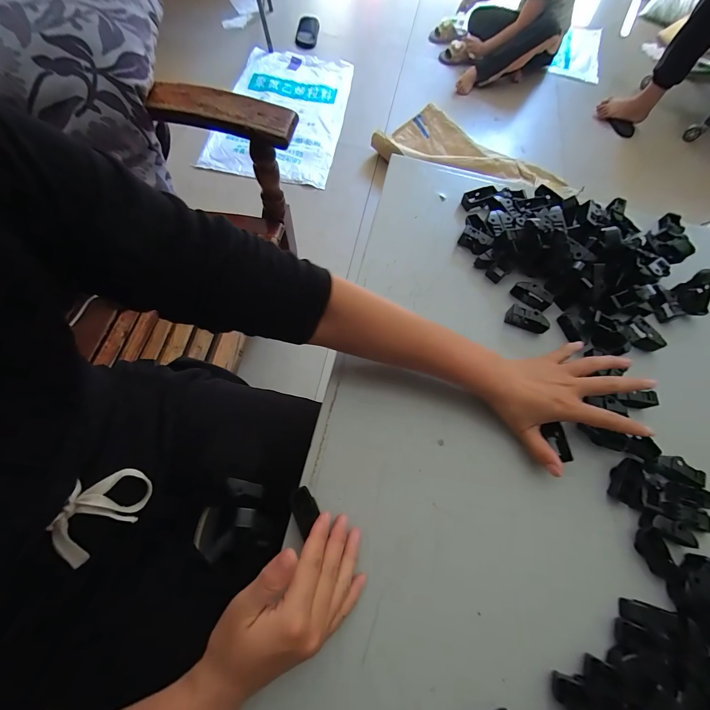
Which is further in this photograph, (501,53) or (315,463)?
(501,53)

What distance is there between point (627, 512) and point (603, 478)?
3.7 centimetres

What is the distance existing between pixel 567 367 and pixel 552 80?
2102mm

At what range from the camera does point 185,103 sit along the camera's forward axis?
0.584 meters

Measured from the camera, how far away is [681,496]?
1.078 ft

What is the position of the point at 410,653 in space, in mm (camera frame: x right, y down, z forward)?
(48, 260, 275)

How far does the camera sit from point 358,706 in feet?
0.848

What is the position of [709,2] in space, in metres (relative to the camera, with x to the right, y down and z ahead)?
(1.362, -1.357, 1.217)

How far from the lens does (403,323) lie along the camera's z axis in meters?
0.306

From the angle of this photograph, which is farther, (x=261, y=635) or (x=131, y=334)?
(x=131, y=334)

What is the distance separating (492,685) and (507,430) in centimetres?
21.7

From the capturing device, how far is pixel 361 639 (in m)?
0.279

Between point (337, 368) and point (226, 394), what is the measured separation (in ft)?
0.641

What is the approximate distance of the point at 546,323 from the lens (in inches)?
15.28

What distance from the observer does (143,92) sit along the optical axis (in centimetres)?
55.2

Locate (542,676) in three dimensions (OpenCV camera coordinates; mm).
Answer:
(159, 273, 269)

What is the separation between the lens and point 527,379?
0.323 metres

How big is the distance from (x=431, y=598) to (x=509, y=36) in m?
2.178

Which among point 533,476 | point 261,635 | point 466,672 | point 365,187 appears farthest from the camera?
point 365,187

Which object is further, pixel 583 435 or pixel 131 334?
pixel 131 334

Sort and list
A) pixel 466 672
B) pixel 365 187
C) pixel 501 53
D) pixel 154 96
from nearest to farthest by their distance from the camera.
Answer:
pixel 466 672, pixel 154 96, pixel 365 187, pixel 501 53

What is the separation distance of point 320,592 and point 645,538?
324 mm

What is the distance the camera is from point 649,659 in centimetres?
27.0
